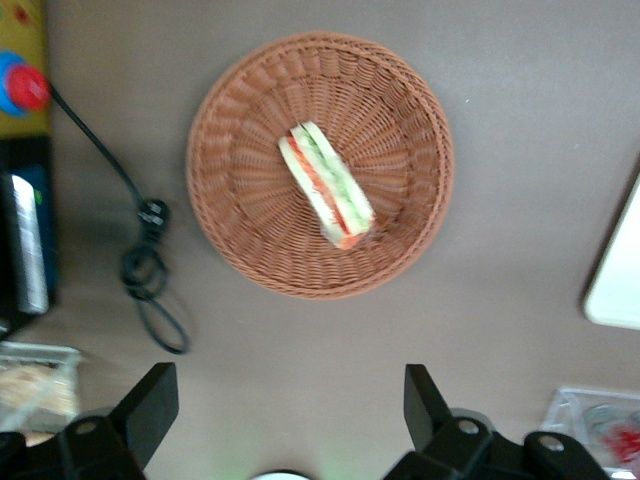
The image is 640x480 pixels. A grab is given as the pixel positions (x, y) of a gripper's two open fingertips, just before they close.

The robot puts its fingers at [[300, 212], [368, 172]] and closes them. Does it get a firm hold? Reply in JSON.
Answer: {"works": true}

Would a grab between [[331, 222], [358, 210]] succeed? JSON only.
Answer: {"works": false, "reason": "too_narrow"}

